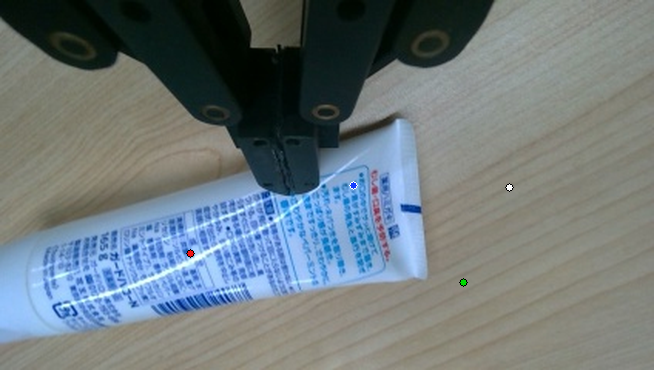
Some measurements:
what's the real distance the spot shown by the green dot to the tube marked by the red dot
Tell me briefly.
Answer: Somewhere around 10.8 centimeters.
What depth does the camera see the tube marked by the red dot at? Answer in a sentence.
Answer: The depth is 11.4 centimeters.
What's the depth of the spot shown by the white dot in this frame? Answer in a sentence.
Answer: It's 12.4 centimeters away.
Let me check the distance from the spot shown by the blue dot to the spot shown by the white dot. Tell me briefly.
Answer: Looks like 6.0 centimeters.
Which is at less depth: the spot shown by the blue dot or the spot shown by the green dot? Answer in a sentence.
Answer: The spot shown by the blue dot is closer.
